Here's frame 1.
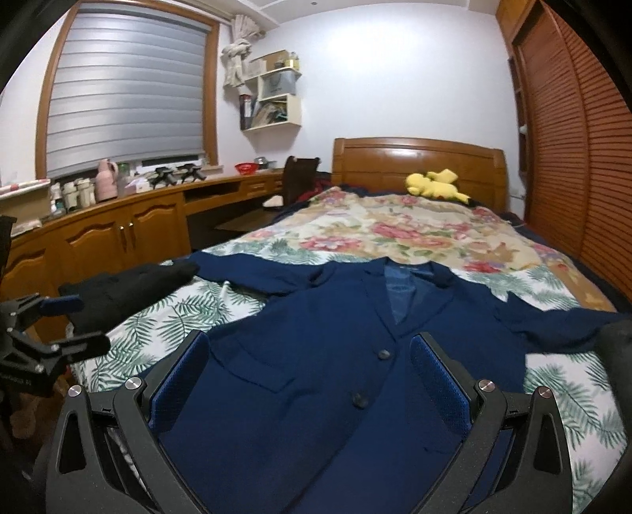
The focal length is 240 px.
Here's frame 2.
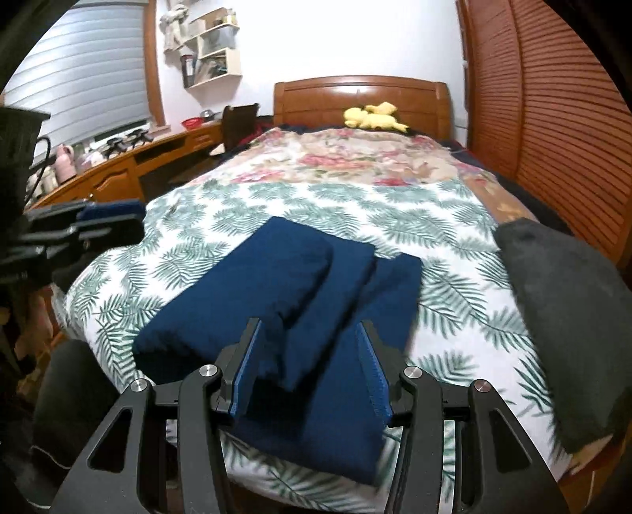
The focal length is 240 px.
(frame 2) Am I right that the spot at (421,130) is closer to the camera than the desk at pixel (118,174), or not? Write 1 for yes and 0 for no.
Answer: 0
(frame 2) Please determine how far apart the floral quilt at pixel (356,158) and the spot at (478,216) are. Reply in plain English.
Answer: It's about 0.752 meters.
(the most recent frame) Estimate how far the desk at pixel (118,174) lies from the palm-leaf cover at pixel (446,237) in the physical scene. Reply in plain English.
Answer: Around 1.568 meters.
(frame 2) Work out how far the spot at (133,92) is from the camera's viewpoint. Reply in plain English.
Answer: Roughly 1.223 meters from the viewpoint.
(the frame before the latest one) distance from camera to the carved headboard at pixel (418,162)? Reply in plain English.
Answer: Depth: 1.631 meters.
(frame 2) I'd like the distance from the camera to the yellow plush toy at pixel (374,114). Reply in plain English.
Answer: The camera is 1.498 meters from the yellow plush toy at pixel (374,114).
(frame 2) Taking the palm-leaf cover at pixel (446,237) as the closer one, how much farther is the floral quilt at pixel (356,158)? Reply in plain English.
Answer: The floral quilt at pixel (356,158) sits 0.645 meters further back.
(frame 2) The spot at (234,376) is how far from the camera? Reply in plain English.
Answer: Estimated at 0.078 meters.
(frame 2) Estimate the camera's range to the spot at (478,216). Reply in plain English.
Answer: Approximately 0.444 meters.
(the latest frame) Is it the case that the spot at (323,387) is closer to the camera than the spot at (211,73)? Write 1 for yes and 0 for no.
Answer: 1
